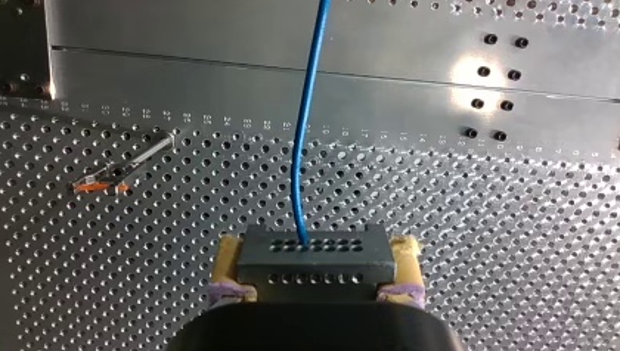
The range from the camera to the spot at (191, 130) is 45.0 cm.
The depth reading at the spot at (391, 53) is 43.1 cm.
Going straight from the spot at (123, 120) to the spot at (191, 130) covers 6.7 cm.
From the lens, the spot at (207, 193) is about 46.9 cm away.
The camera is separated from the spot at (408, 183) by 46.9 cm.
